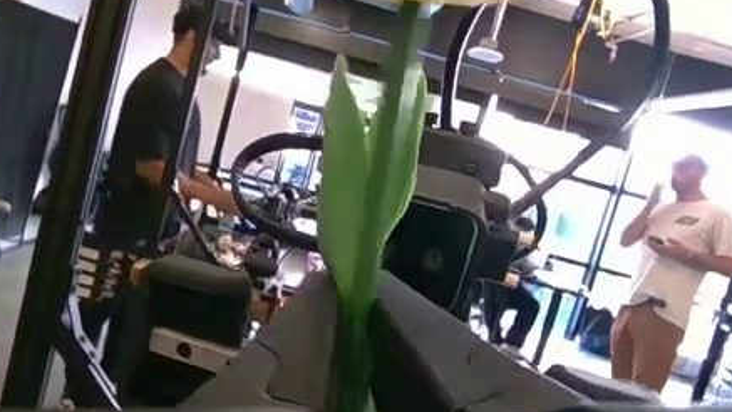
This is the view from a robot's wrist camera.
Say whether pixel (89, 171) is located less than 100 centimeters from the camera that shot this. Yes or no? Yes
